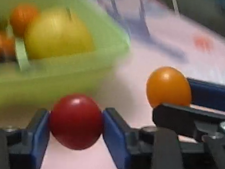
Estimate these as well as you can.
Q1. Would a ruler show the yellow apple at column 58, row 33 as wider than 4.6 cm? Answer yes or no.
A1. Yes

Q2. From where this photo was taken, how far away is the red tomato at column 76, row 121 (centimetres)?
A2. I'd say 13.8 cm.

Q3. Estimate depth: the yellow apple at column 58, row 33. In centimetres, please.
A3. Depth: 25.2 cm.

